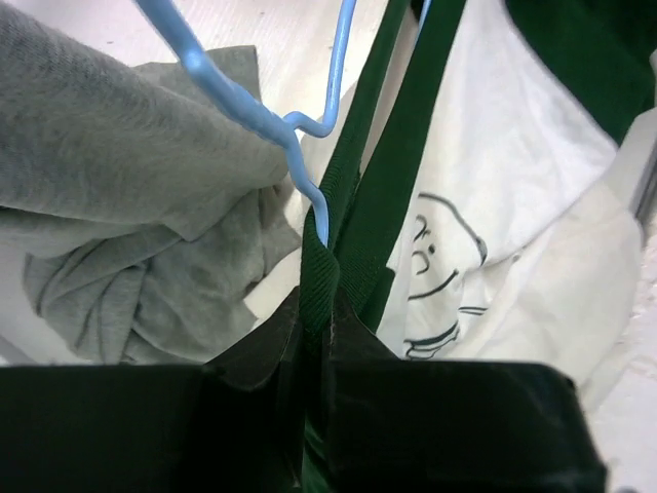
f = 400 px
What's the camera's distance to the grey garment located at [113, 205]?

Around 16 cm

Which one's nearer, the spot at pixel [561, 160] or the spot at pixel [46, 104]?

The spot at pixel [46, 104]

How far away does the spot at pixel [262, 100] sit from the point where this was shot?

Around 32 cm

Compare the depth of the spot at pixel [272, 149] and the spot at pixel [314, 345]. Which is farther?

The spot at pixel [272, 149]

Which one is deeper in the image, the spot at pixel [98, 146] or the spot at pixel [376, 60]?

The spot at pixel [376, 60]

